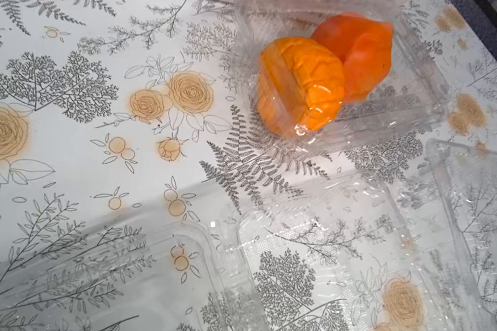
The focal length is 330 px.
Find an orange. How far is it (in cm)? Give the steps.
Location: (357, 37)
Edges: (343, 14), (378, 84)
Size in pixels = sqrt((378 - 343)**2 + (84 - 14)**2) = 78 px
Actual size ~ 6.4 cm
Depth = focal length * actual size / size in pixels = 330 * 6.4 / 78 = 27.1 cm
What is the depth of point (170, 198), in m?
0.24
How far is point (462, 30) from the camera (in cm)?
49.0
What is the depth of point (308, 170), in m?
0.29
